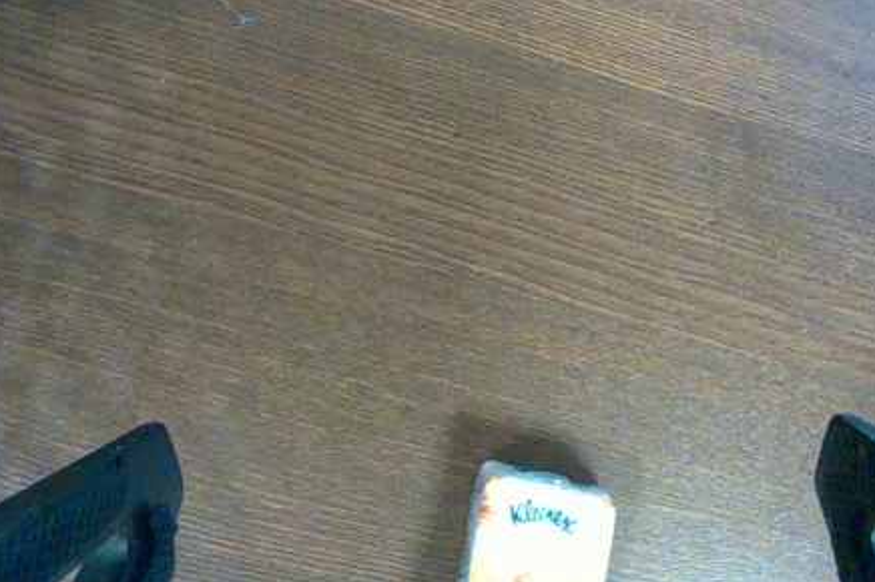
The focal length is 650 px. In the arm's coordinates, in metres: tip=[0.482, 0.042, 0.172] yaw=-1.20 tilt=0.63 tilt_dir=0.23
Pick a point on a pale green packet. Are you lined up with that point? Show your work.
Pale green packet: at (538, 528)
Where the gripper would land if lowered straight down: (455, 382)
Error right in the image ≈ 0.031 m
Error up in the image ≈ -0.052 m
Image right, in the arm's axes = (cos(yaw), sin(yaw)) = (cos(-1.20), sin(-1.20)) = (0.362, -0.932)
Image up, in the arm's axes = (-sin(yaw), cos(yaw)) = (0.932, 0.362)
Move = error right · image right + error up · image up = 0.031 · (0.362, -0.932) + (-0.052) · (0.932, 0.362) = (-0.037, -0.048) m
Target = tip + move = (0.482, 0.042) + (-0.037, -0.048) = (0.445, -0.006) m
Length of the move = √((-0.037)² + (-0.048)²) = 0.061 m
Lined up (within 0.02 m)? 0.061 ≥ 0.02, so no
